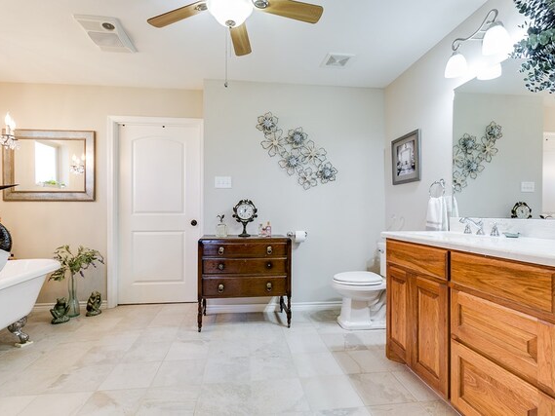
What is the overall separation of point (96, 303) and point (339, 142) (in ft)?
9.95

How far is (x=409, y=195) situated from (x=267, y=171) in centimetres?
139

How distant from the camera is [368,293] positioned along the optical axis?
7.81 feet

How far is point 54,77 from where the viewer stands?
2729mm

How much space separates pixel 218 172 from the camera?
280 centimetres

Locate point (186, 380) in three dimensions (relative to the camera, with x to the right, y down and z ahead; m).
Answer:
(-0.56, 1.06, 1.68)

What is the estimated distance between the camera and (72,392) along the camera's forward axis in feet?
5.14

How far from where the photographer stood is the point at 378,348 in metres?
2.11

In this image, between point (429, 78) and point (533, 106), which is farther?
point (429, 78)

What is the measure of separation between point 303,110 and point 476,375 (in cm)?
254

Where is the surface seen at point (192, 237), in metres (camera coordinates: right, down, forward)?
(-0.97, 0.33, 3.10)

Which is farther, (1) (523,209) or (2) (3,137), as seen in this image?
(2) (3,137)

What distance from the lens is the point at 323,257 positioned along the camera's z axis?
2.97 m

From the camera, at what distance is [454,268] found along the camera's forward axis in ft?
4.40

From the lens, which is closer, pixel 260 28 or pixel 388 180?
pixel 260 28

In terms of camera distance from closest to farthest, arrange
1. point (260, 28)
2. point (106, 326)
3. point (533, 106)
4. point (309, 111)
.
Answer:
point (533, 106)
point (260, 28)
point (106, 326)
point (309, 111)

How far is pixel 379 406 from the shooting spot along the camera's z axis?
1474mm

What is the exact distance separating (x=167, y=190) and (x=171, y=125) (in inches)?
29.0

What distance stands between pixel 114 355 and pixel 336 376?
158 cm

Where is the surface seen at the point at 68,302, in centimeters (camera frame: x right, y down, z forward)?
(-207, 94, 268)

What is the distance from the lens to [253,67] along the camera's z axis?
8.43ft

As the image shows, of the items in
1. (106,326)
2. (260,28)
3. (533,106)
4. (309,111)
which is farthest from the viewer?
(309,111)

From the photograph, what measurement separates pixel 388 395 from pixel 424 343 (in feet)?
1.18
